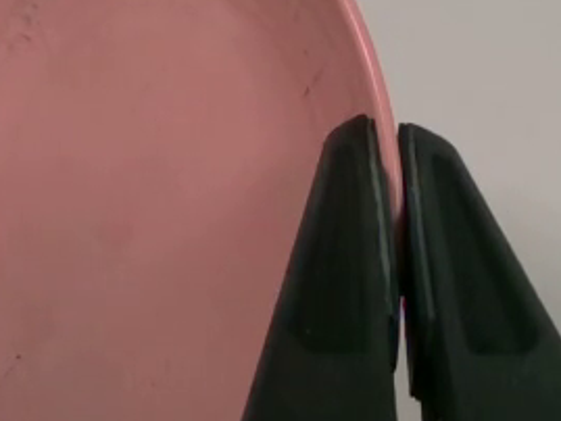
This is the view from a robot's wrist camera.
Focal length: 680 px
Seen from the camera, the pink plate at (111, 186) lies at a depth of 17.7 cm.
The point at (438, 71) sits 42.4 cm from the camera.
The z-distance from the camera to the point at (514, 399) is 7.5 cm.
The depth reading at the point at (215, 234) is 16.0 cm.
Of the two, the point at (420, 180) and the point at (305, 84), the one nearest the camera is the point at (420, 180).
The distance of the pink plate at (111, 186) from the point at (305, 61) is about 6.3 cm.
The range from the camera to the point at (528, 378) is 7.8 cm.
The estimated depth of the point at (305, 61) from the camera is 14.4 cm.
